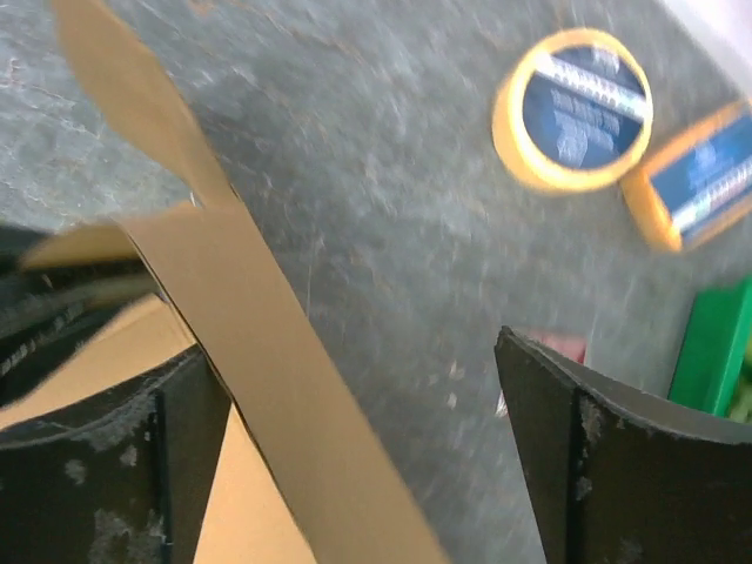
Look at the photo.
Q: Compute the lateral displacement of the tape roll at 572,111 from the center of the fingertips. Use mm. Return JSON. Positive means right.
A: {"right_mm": 145}
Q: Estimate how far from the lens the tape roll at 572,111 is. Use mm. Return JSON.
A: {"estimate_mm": 322}
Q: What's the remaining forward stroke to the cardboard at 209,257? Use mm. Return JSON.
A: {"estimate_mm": 16}
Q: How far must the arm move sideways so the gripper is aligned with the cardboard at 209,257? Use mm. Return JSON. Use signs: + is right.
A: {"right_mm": -48}
